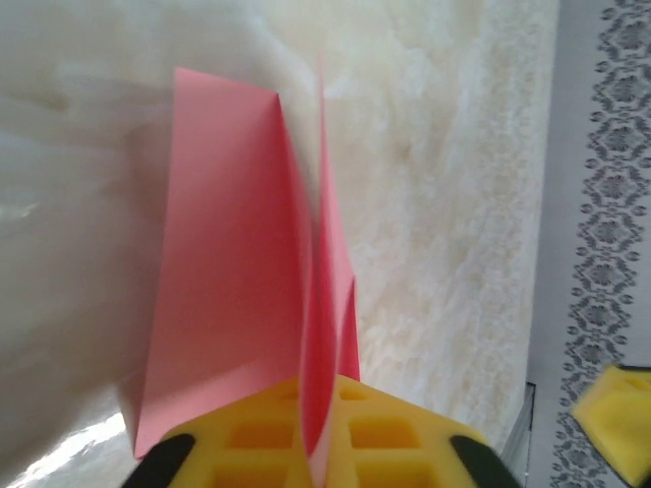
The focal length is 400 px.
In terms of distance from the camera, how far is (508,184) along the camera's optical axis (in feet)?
1.167

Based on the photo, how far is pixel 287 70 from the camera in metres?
0.124

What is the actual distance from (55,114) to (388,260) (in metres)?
0.146

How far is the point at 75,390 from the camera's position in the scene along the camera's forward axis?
0.277 feet

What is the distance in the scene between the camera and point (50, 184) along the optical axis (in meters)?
0.076

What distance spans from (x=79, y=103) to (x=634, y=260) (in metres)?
0.623

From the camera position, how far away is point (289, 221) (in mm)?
129

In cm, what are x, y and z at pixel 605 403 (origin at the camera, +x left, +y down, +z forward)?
(-11.8, 6.4, 16.3)

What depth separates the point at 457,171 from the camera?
251 millimetres

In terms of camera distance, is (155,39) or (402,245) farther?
(402,245)

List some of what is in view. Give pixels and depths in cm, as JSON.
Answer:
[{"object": "salmon-pink sheet", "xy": [225, 255], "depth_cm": 11.1}]

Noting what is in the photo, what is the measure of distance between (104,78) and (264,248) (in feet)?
0.198

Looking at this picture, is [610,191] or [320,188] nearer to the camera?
[320,188]

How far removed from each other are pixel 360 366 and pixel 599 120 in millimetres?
510

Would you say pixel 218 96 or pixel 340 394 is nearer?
pixel 340 394

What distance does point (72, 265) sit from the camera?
0.081m

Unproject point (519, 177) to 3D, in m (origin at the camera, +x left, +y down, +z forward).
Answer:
(-0.196, -0.068, 0.389)

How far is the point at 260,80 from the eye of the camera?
0.116 m
